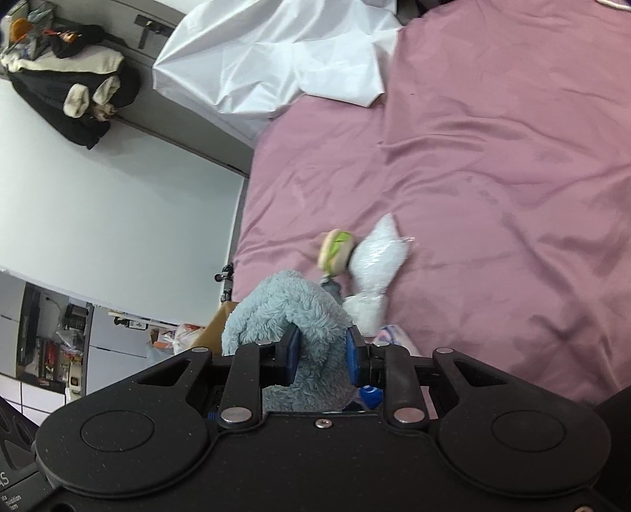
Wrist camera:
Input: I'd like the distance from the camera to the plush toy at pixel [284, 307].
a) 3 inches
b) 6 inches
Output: b) 6 inches
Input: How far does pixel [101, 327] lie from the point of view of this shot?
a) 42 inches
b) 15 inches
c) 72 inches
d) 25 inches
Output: c) 72 inches
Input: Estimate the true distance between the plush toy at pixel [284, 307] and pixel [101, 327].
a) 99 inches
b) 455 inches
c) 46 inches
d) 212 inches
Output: a) 99 inches
